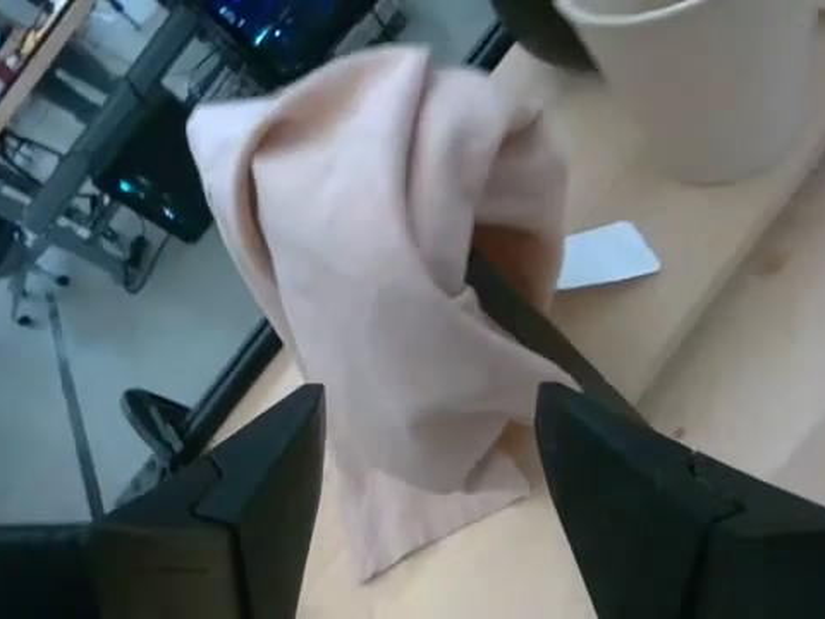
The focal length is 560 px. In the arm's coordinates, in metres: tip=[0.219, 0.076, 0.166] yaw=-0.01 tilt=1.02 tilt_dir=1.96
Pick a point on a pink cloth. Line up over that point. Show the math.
Pink cloth: at (368, 169)
Where the gripper would land: (636, 545)
Error right in the picture: about -0.007 m
Error up in the picture: about 0.059 m
Picture right, in the arm's axes = (cos(yaw), sin(yaw)) = (cos(-0.01), sin(-0.01)) = (1.000, -0.010)
Picture up, in the arm's axes = (-sin(yaw), cos(yaw)) = (0.010, 1.000)
Move = error right * picture right + error up * picture up = -0.007 * (1.000, -0.010) + 0.059 * (0.010, 1.000) = (-0.006, 0.059) m
Target = tip + move = (0.219, 0.076) + (-0.006, 0.059) = (0.213, 0.135) m
Distance to move = sqrt((-0.006)^2 + 0.059^2) = 0.059 m
Lined up already (within 0.02 m)? 0.059 >= 0.02, so no
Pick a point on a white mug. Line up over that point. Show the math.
White mug: at (700, 59)
Where the gripper would land: (636, 545)
Error right in the picture: about 0.076 m
Error up in the picture: about 0.123 m
Picture right, in the arm's axes = (cos(yaw), sin(yaw)) = (cos(-0.01), sin(-0.01)) = (1.000, -0.010)
Picture up, in the arm's axes = (-sin(yaw), cos(yaw)) = (0.010, 1.000)
Move = error right * picture right + error up * picture up = 0.076 * (1.000, -0.010) + 0.123 * (0.010, 1.000) = (0.077, 0.122) m
Target = tip + move = (0.219, 0.076) + (0.077, 0.122) = (0.296, 0.198) m
Distance to move = sqrt(0.077^2 + 0.122^2) = 0.144 m
Lined up already (within 0.02 m)? 0.144 >= 0.02, so no
